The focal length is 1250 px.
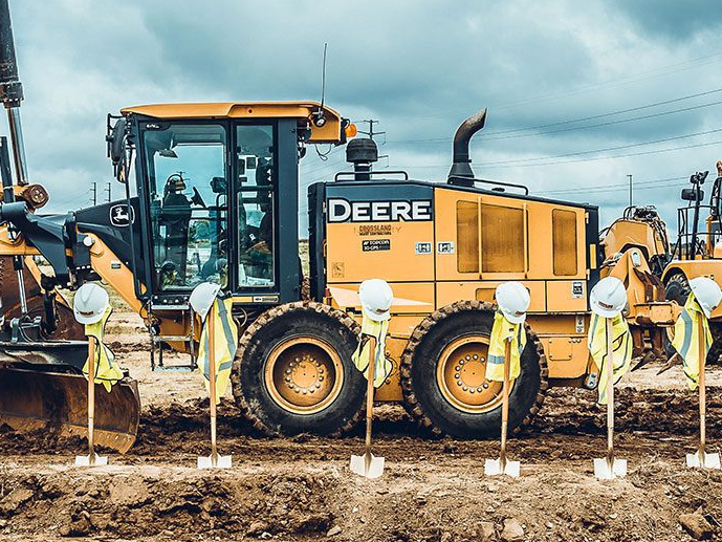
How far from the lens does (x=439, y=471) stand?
11.4 m

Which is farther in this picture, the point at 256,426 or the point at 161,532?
the point at 256,426

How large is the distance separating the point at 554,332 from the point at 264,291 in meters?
3.54

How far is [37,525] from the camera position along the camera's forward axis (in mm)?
10234

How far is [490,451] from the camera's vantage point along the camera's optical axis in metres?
13.4

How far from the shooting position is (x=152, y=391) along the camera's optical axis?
1953cm

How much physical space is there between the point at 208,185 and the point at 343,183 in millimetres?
1668

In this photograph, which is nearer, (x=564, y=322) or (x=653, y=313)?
(x=564, y=322)

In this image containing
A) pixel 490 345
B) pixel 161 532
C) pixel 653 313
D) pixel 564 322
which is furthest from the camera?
pixel 653 313

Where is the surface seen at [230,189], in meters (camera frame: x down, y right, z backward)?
(-0.95, -1.52, -14.34)

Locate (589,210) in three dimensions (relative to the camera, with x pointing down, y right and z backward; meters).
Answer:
(-0.77, 2.87, -15.78)

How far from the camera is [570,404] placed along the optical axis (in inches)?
700

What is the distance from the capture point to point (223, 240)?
1435 centimetres

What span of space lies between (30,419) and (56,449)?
0.93 meters

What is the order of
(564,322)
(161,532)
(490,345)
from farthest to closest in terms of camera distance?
(564,322) → (490,345) → (161,532)

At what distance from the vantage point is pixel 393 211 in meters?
15.0

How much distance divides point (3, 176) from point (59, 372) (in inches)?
94.4

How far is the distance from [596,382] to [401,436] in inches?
89.9

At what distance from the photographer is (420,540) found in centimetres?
996

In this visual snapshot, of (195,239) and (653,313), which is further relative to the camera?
(653,313)

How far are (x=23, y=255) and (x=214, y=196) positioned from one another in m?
2.24

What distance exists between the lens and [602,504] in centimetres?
1041

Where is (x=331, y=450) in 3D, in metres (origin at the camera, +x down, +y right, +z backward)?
(1.86, -0.31, -13.08)
